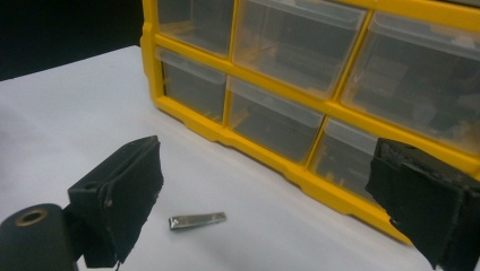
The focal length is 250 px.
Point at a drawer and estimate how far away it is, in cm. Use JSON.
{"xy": [279, 123], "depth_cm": 28.4}
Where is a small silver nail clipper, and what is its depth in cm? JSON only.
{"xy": [182, 221], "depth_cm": 23.9}
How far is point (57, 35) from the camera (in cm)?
45.2
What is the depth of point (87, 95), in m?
0.403
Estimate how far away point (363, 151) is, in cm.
24.2
